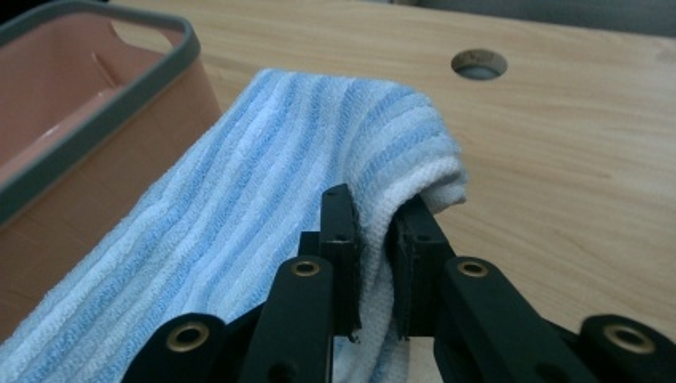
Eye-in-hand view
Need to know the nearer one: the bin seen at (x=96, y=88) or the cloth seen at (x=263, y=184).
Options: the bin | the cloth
the cloth
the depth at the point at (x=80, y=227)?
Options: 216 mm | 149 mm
216 mm
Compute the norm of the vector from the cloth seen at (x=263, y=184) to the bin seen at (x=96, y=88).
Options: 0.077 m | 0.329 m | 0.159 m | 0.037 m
0.329 m
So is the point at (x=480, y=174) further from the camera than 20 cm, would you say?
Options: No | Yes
Yes
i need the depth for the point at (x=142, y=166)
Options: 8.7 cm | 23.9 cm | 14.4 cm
23.9 cm
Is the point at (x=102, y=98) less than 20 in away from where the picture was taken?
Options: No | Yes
Yes
